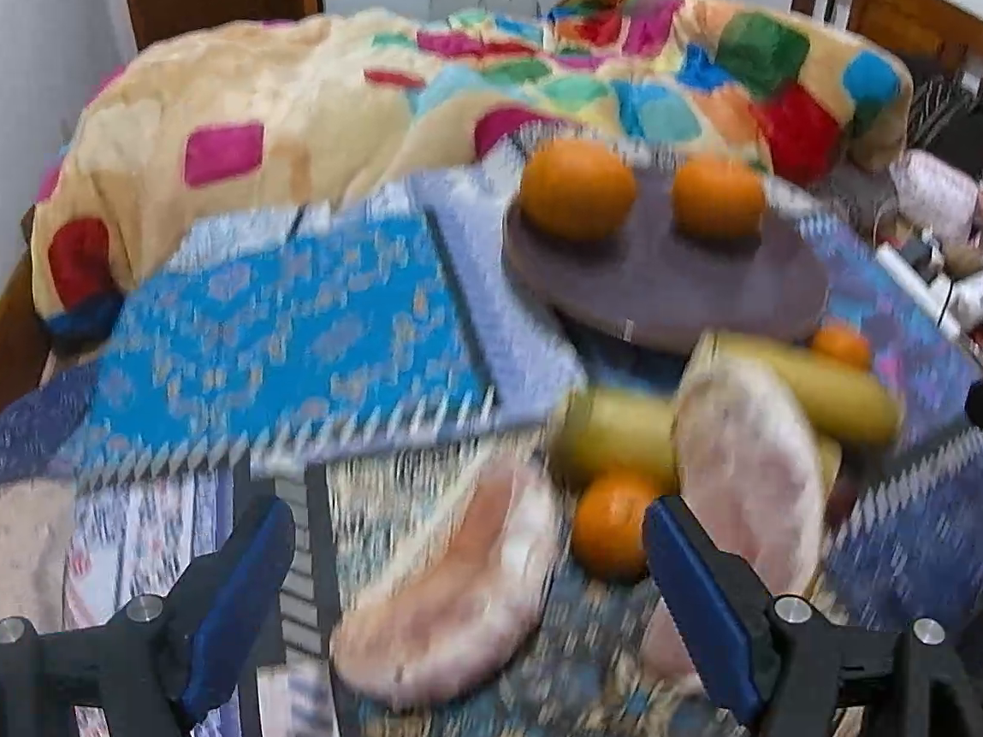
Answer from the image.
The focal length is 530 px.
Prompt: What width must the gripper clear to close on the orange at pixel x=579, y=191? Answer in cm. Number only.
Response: 6.2

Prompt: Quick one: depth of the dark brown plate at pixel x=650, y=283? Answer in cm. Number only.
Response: 27.4

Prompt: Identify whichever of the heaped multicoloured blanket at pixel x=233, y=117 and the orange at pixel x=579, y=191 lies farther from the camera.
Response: heaped multicoloured blanket

